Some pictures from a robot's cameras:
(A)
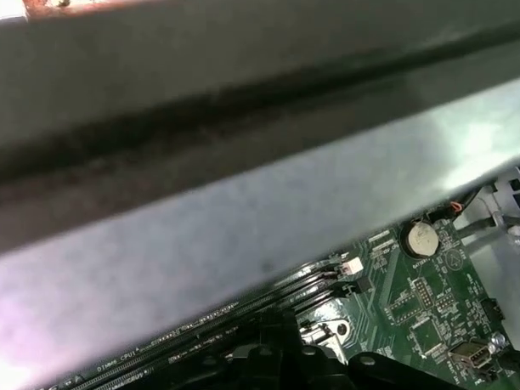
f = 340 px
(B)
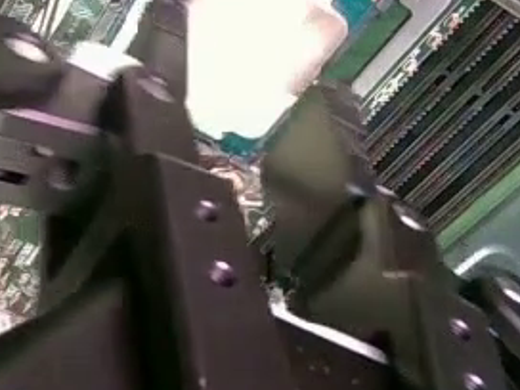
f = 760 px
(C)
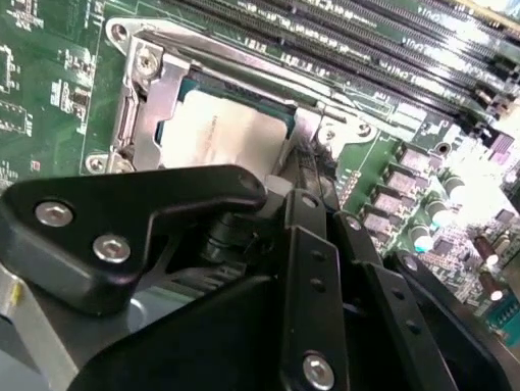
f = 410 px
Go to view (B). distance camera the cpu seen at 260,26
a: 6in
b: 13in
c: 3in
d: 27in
a
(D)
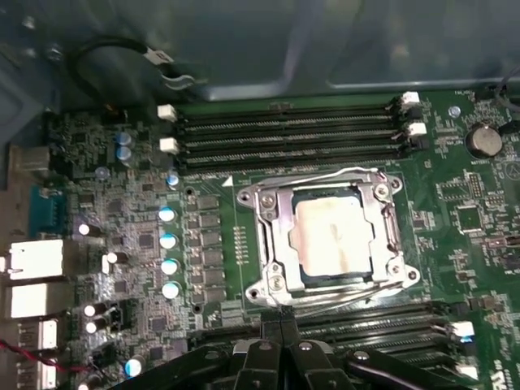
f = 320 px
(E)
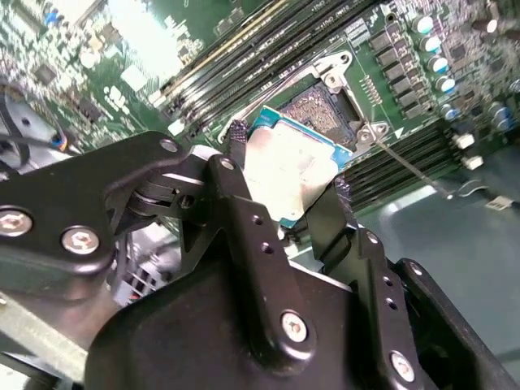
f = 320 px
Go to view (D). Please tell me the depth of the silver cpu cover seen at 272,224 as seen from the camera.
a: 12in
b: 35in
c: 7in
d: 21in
c
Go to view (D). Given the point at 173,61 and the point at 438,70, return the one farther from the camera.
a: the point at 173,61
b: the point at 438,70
b
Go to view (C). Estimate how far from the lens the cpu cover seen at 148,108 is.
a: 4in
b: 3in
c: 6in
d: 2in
c
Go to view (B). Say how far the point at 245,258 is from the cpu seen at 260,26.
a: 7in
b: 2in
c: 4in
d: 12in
c
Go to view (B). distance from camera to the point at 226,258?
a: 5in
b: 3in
b
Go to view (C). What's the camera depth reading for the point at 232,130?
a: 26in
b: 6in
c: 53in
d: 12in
b
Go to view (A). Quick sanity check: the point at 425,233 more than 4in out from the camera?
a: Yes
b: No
a
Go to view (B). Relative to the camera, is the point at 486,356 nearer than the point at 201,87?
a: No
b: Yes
b
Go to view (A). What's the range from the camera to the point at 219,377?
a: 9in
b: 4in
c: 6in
b
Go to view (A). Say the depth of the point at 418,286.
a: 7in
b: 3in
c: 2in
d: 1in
a
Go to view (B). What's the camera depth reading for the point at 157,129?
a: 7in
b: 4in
b
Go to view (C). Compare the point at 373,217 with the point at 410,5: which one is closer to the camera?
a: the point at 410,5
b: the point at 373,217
a
